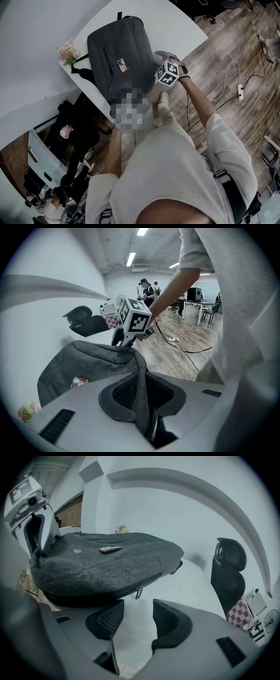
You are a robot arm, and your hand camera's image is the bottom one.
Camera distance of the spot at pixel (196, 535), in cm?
49.3
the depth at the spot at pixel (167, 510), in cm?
48.9
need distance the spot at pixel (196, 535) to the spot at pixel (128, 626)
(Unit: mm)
820
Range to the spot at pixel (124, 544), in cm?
26.5
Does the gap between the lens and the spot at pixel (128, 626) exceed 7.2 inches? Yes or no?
No
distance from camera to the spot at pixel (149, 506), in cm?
52.3
